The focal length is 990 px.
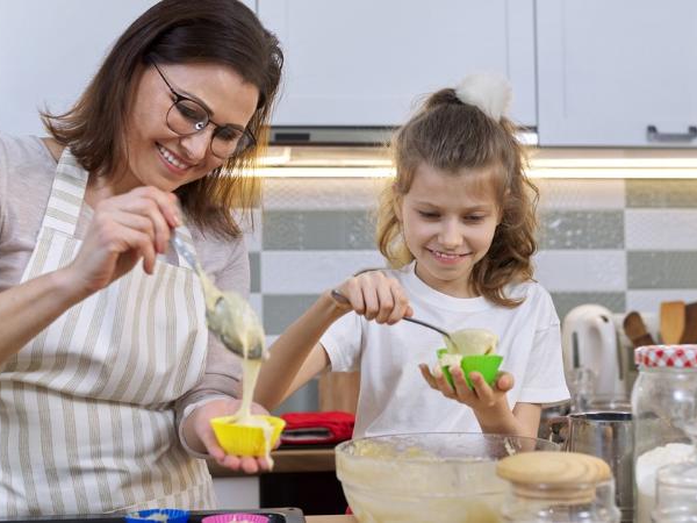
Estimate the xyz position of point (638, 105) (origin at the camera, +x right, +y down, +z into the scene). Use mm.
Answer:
(717, -387, 2464)

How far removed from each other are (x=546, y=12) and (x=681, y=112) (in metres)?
0.42

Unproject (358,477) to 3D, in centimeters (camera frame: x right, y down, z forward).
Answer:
(1, 23, 104)

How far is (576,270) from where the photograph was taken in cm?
280

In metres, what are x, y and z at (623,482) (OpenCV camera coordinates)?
(0.29, 0.23, 1.04)

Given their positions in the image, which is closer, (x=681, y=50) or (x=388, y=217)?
(x=388, y=217)

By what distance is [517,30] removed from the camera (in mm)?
2437

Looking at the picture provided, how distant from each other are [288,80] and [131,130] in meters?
1.01

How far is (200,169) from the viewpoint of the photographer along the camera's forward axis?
1.41m

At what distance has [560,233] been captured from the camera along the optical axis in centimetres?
280

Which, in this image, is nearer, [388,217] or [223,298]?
[223,298]

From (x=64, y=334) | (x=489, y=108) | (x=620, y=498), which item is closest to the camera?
(x=620, y=498)

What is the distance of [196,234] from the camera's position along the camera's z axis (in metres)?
1.56

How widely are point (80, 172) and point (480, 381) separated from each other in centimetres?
66

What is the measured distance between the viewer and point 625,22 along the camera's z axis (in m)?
2.48

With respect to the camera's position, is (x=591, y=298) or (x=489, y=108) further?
(x=591, y=298)

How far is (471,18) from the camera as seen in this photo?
7.96 ft

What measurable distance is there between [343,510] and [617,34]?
134 centimetres

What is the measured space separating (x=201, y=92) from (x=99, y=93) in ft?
0.58

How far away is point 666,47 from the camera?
2485 mm

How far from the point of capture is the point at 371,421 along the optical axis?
1.63 metres

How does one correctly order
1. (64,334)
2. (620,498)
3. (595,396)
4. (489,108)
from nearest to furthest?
(620,498)
(64,334)
(489,108)
(595,396)

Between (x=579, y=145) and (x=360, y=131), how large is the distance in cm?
54
